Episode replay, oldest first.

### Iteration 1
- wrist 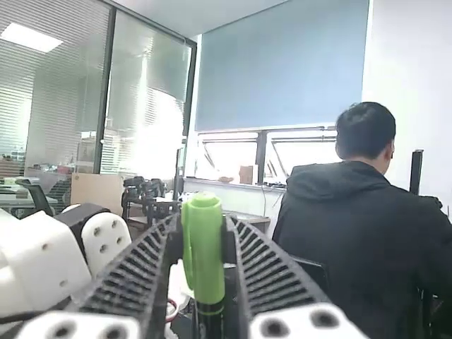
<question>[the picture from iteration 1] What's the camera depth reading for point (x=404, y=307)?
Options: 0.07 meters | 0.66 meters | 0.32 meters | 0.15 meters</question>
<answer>0.66 meters</answer>
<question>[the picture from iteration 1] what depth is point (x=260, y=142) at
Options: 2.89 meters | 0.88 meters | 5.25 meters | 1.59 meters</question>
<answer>2.89 meters</answer>

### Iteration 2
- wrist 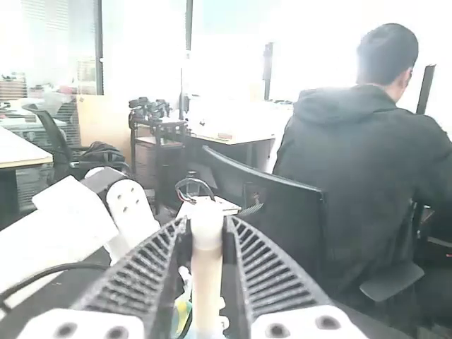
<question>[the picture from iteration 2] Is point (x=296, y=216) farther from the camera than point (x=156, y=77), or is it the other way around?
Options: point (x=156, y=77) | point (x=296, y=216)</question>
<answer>point (x=156, y=77)</answer>
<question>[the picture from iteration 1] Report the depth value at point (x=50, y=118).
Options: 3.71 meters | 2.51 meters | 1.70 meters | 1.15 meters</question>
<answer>2.51 meters</answer>
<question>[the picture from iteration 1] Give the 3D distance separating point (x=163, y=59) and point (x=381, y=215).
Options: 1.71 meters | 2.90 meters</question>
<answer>2.90 meters</answer>
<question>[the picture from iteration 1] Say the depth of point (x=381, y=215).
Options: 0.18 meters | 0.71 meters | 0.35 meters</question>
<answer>0.71 meters</answer>
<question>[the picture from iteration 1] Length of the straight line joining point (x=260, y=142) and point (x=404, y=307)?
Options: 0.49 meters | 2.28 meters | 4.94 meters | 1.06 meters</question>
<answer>2.28 meters</answer>
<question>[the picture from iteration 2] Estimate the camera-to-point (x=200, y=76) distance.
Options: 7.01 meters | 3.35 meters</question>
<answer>3.35 meters</answer>
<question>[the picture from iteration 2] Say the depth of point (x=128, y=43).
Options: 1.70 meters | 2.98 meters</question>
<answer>2.98 meters</answer>
